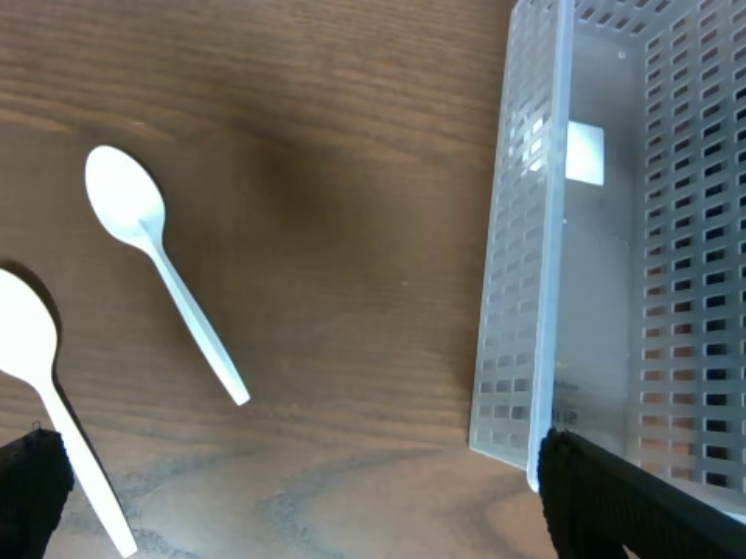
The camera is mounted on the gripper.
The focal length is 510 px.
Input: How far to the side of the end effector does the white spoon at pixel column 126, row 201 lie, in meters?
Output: 0.101 m to the left
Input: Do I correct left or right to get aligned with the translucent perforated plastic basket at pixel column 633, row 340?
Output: right
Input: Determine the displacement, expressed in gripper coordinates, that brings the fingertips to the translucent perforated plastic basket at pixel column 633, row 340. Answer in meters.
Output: 0.218 m to the right, 0.106 m down and 0.205 m forward
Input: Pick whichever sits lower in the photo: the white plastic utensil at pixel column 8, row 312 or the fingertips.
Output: the fingertips
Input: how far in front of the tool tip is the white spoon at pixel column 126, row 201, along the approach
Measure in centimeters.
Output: 21.8 cm
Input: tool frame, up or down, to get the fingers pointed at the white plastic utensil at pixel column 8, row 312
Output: down
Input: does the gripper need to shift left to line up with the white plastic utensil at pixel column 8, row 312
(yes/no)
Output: yes
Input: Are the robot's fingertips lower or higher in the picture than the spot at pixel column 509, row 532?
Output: higher
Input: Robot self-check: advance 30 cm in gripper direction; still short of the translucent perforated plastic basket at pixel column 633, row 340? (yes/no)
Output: no
